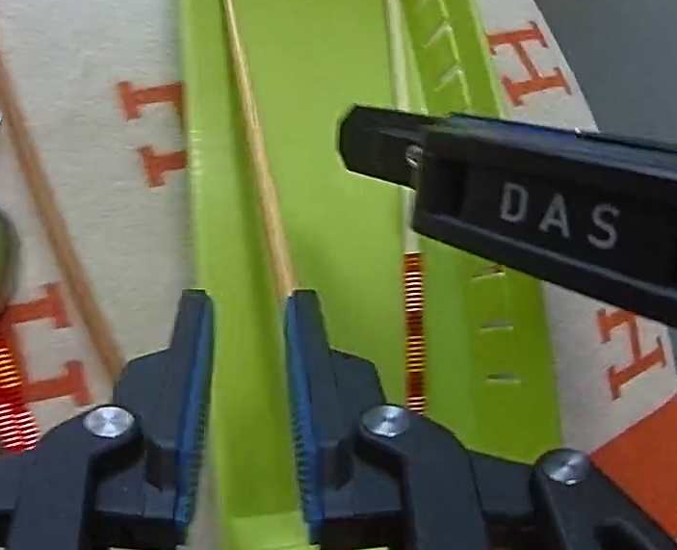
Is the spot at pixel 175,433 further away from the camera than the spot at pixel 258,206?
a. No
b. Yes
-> a
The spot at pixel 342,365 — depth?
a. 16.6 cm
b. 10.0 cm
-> b
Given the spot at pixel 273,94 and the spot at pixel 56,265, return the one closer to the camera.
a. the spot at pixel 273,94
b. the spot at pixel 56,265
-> b
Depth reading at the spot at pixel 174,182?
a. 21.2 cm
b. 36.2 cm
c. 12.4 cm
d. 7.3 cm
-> a
